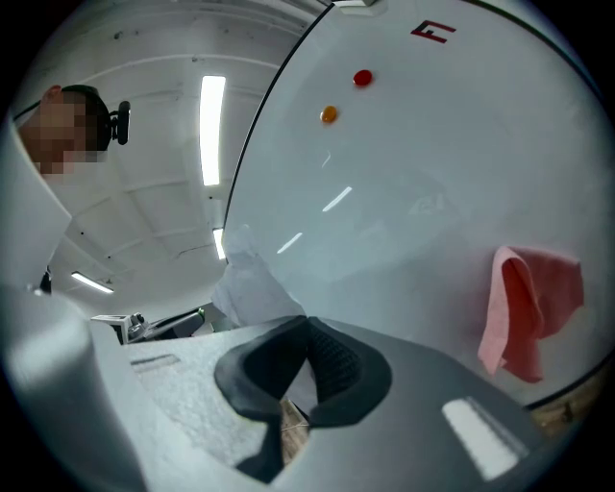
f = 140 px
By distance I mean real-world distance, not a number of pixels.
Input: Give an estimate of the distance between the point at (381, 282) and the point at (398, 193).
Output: distance from the point at (381, 282) to the point at (398, 193) is roughly 4.7 in
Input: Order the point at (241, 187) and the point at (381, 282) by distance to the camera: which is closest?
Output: Comparing the point at (241, 187) and the point at (381, 282), the smaller distance from the camera belongs to the point at (381, 282).
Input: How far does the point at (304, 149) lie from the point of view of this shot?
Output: From the viewpoint of this photo, the point at (304, 149) is 9.8 in away.
